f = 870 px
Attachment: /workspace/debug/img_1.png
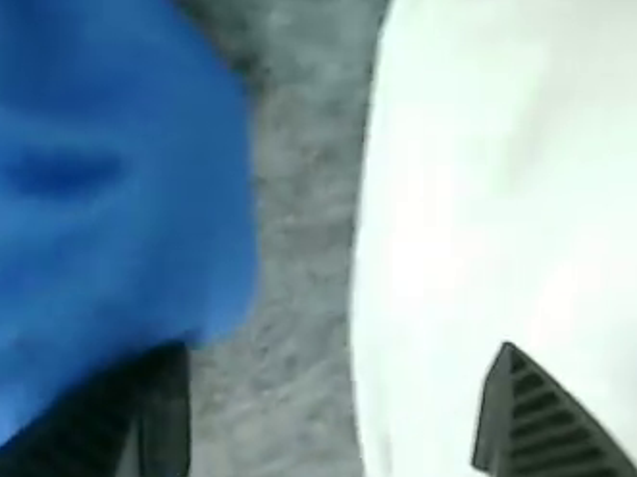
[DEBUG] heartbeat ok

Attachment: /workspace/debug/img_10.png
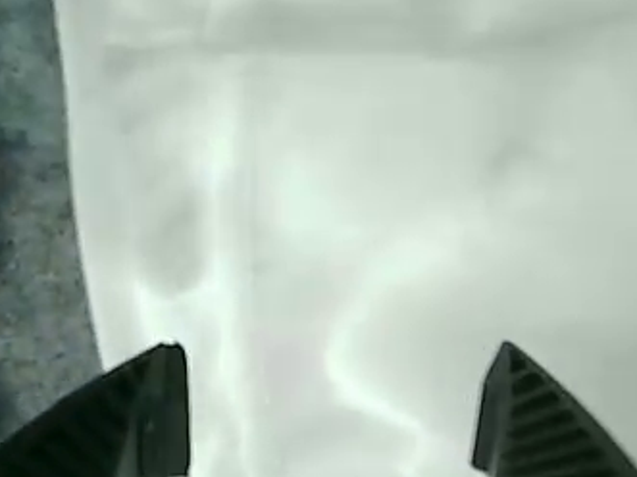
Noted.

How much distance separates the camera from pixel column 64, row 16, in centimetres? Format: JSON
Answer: {"answer_cm": 11}
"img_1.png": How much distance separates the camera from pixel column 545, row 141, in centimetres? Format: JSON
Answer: {"answer_cm": 15}
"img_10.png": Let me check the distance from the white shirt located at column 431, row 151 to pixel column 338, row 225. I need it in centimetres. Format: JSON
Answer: {"answer_cm": 2}
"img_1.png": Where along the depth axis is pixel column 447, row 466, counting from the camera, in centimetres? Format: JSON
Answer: {"answer_cm": 19}
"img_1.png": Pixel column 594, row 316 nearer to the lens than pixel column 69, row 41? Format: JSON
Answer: {"answer": false}
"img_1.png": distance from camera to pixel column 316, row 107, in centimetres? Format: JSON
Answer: {"answer_cm": 14}
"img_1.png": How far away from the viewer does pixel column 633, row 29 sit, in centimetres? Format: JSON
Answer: {"answer_cm": 14}
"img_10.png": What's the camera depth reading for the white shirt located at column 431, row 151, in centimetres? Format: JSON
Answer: {"answer_cm": 14}
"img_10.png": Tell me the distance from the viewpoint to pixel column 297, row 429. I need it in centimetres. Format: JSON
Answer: {"answer_cm": 18}
